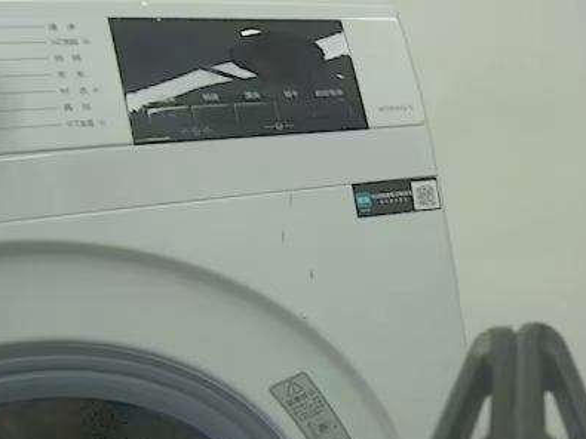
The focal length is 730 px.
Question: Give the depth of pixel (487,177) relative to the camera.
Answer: approx. 122.2 cm

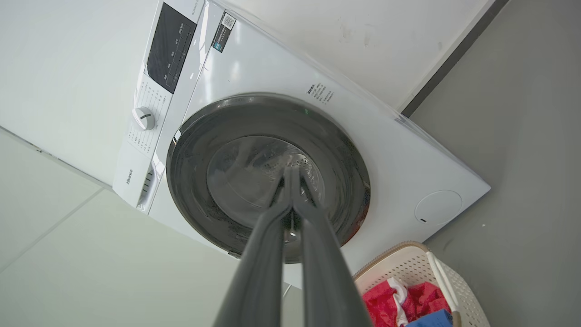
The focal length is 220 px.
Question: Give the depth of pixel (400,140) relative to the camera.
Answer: approx. 47.4 cm

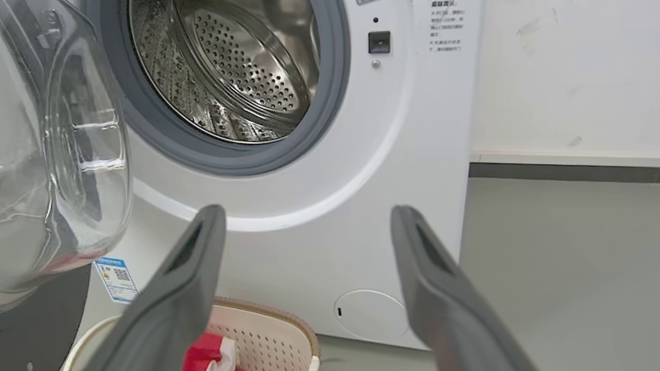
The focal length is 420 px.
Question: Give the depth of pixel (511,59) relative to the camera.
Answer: approx. 97.8 cm

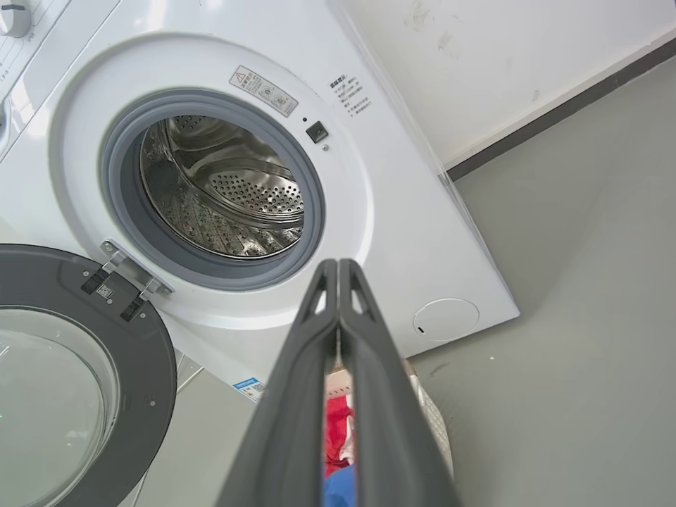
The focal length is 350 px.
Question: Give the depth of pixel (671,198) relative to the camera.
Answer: approx. 61.2 cm

